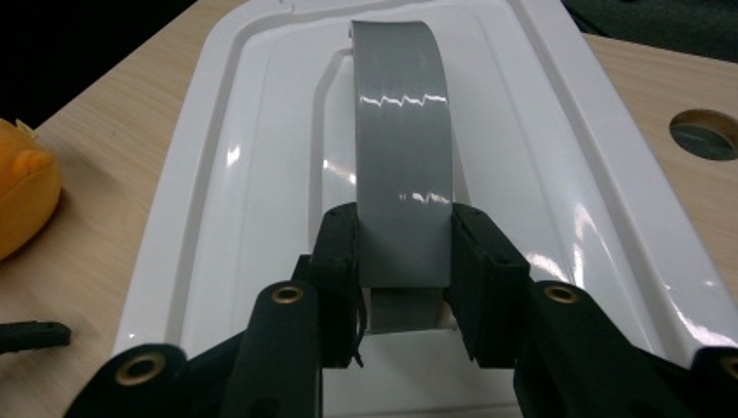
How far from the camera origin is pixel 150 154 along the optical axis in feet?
1.112

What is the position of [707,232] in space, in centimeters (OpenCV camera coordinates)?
(21.1, 1.5, 23.4)

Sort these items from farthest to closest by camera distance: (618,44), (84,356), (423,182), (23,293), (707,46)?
(707,46) > (618,44) > (23,293) > (84,356) > (423,182)

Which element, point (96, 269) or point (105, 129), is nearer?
point (96, 269)

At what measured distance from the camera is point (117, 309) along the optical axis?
26.3 centimetres

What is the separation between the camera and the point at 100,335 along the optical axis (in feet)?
0.837

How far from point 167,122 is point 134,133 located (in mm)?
33

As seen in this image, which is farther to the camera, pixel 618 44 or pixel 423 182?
pixel 618 44

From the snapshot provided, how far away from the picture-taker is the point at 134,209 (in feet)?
1.010

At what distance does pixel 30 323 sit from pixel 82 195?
0.124 m

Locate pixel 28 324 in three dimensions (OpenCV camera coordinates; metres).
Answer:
(-0.213, 0.073, 0.236)

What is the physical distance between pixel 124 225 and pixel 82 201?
56mm

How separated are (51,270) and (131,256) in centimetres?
6.5

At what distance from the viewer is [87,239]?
0.299 meters

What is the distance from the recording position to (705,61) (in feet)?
1.010

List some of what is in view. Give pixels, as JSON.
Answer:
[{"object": "lid", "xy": [261, 175]}, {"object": "grey handle", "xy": [402, 155]}]

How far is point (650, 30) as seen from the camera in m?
1.223

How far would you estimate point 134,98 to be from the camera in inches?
15.14
